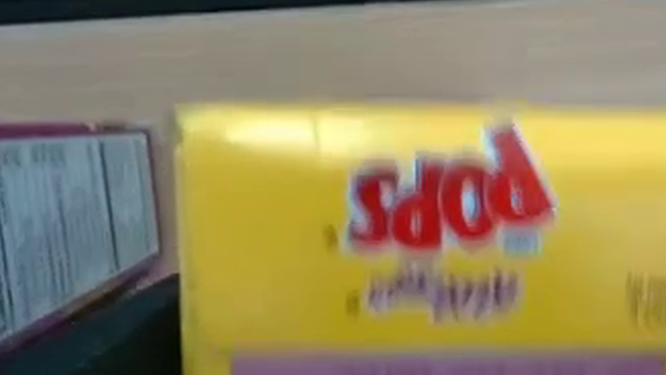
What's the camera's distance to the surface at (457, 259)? Approximately 0.084 metres.
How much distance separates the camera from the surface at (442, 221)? About 0.084 metres from the camera.
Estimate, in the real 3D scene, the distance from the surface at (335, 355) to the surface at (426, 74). It's about 0.132 metres.
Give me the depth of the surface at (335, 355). 0.085 metres, roughly.
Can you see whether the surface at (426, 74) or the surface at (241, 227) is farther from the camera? The surface at (426, 74), by depth.
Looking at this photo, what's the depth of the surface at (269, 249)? It's roughly 0.085 metres from the lens.
